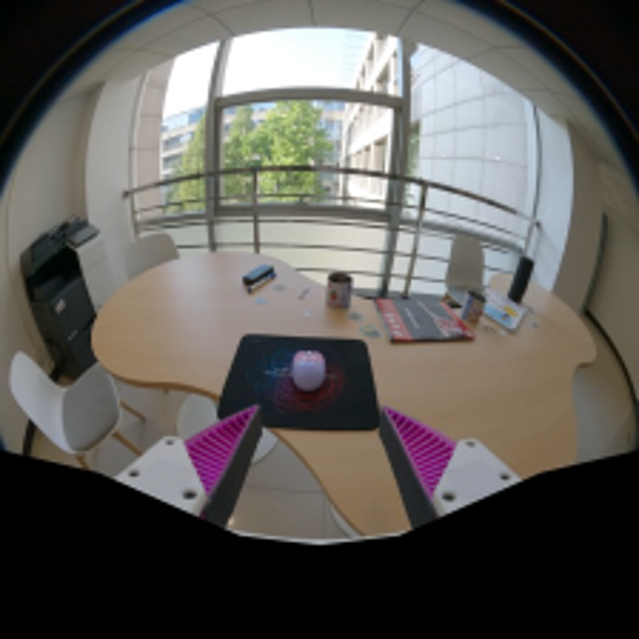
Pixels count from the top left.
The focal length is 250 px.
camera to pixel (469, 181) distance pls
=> Approximately 180.2 cm.
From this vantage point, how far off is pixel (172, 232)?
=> Approximately 193.5 cm.
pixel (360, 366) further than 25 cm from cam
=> Yep.
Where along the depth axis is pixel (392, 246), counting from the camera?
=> Approximately 195.5 cm.
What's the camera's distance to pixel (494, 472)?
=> Approximately 6.6 cm.
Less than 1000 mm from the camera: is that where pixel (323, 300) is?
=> Yep.
